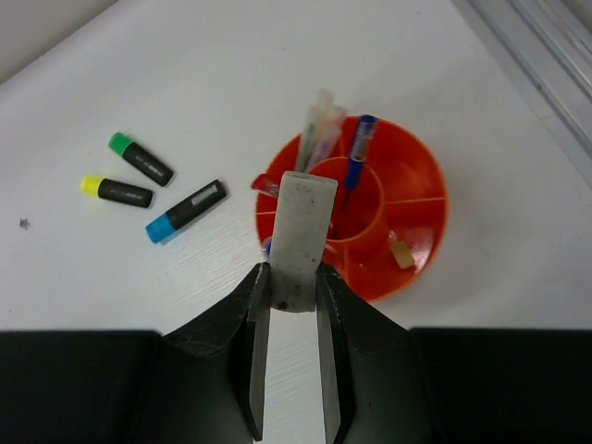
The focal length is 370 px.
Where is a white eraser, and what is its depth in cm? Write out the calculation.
Location: (307, 196)
Opposite edges: (286, 310), (310, 175)
Apparent size = sqrt((310 - 286)^2 + (310 - 175)^2) = 137 px
Physical size: about 5.5 cm
Depth = focal length * physical size / apparent size = 370 * 5.5 / 137 = 14.9 cm
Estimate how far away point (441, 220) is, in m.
0.284
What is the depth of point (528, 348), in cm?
3.3
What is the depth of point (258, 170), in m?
0.411
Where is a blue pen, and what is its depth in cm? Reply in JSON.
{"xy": [366, 122], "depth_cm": 21.9}
